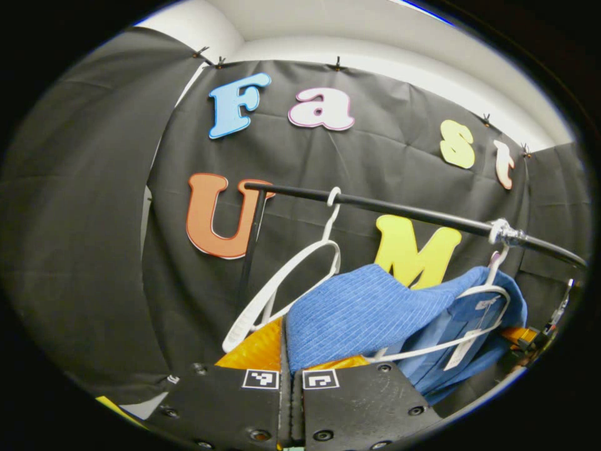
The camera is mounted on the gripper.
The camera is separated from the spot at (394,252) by 21 in.
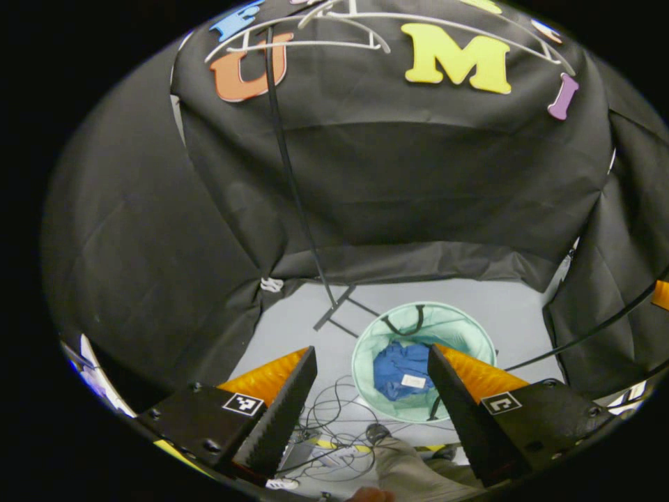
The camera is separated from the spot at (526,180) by 18 in.
